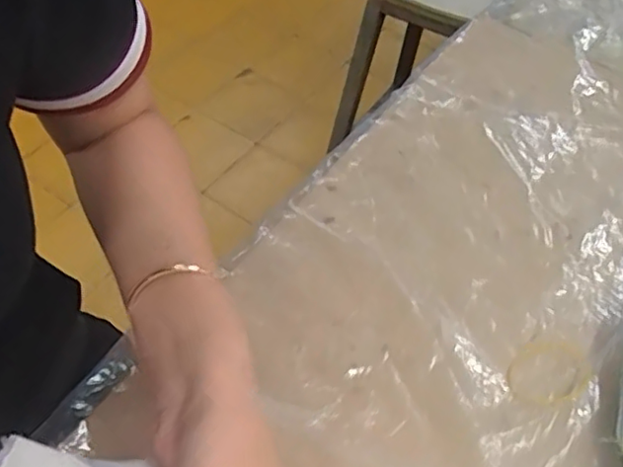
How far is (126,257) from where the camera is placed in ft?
1.108

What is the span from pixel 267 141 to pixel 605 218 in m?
1.136

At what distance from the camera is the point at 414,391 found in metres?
0.356

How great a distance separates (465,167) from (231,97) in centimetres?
122.3

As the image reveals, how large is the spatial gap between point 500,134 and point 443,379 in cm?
20.8

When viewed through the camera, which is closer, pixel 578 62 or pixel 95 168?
pixel 95 168

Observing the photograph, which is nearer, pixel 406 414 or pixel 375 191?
pixel 406 414

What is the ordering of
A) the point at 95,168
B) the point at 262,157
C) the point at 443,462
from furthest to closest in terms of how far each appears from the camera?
the point at 262,157
the point at 95,168
the point at 443,462

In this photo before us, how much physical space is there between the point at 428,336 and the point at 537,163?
6.79 inches

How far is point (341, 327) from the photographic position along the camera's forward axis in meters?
0.381

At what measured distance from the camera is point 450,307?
0.390 metres

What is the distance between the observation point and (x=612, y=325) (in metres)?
0.386

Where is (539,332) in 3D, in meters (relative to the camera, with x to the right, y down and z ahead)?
(0.142, 0.061, 0.382)

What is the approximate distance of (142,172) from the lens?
34.5cm

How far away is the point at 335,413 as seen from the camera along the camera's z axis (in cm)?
34.3

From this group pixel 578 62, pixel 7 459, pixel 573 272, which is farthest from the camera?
pixel 578 62

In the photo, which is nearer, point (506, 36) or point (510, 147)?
point (510, 147)

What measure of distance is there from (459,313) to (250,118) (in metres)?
1.228

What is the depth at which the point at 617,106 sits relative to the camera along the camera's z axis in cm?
50.5

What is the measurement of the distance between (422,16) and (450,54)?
1.447 feet

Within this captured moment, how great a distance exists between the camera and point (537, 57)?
21.22 inches

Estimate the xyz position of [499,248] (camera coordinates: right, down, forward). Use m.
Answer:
(0.129, 0.010, 0.422)

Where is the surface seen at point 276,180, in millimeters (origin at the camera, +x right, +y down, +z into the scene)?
(-75, -116, 1347)
